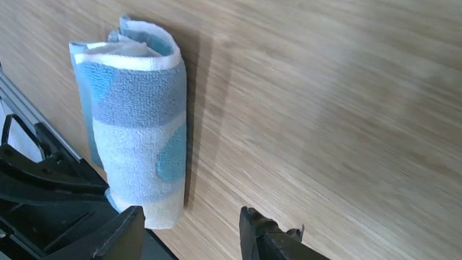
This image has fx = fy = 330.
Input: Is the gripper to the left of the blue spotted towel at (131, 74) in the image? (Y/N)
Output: N
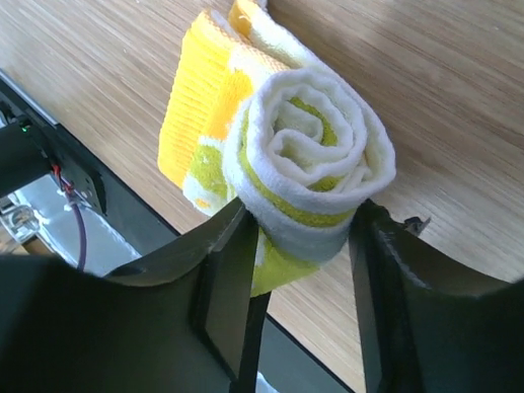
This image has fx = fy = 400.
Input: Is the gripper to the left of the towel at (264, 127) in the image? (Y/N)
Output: N
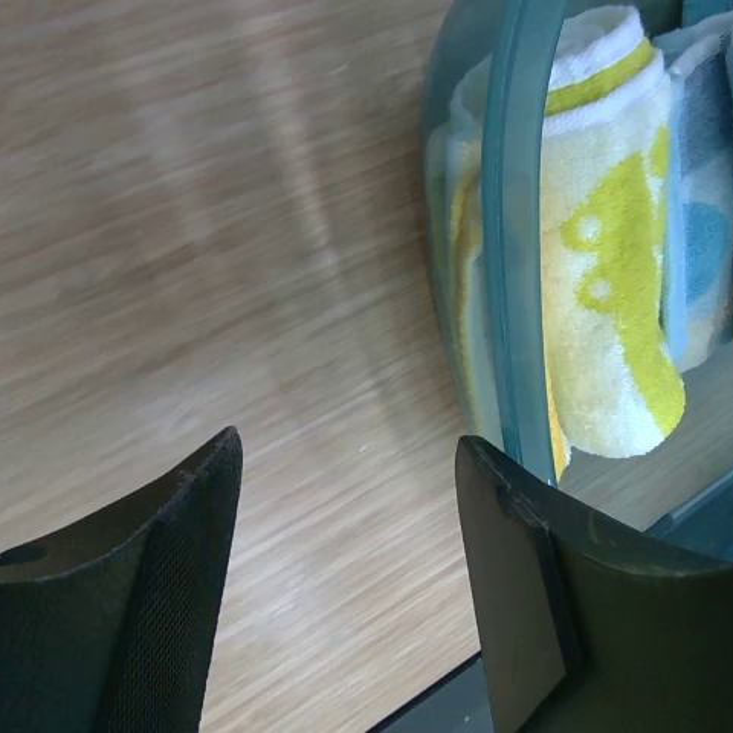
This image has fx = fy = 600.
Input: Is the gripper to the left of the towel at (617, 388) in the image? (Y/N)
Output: Y
